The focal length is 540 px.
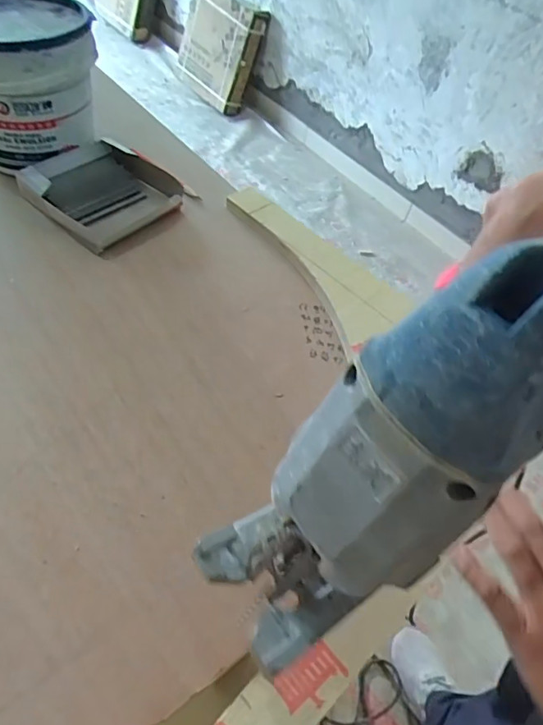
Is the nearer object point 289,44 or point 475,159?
point 475,159

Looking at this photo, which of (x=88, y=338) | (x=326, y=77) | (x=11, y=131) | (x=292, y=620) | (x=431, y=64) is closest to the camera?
(x=292, y=620)

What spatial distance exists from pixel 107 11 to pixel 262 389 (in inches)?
101.84

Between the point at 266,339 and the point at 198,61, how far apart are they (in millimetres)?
1975

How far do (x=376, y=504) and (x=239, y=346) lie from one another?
1.076ft

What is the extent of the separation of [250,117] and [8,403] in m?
2.03

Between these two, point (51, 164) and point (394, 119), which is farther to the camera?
point (394, 119)

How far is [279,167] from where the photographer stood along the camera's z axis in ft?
6.65

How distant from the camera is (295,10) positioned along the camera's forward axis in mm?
1865

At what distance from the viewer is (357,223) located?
193.4cm

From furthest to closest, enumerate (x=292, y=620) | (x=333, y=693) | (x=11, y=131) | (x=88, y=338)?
(x=11, y=131) → (x=88, y=338) → (x=333, y=693) → (x=292, y=620)

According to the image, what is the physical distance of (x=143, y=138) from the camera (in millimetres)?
676

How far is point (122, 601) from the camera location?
0.36m

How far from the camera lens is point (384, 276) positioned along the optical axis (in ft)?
5.94

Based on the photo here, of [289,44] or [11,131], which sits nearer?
[11,131]

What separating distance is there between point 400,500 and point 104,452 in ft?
0.95

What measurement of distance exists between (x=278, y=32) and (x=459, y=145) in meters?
0.82

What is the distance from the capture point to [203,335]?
509mm

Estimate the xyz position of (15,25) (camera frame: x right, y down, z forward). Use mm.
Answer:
(-260, -343, 529)

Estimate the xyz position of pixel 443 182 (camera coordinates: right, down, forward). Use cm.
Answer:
(57.9, -60.7, 181.6)

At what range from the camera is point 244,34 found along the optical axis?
1.95 meters

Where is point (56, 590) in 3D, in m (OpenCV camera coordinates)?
(-0.143, 0.152, 0.356)

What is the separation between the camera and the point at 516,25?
56.80 inches
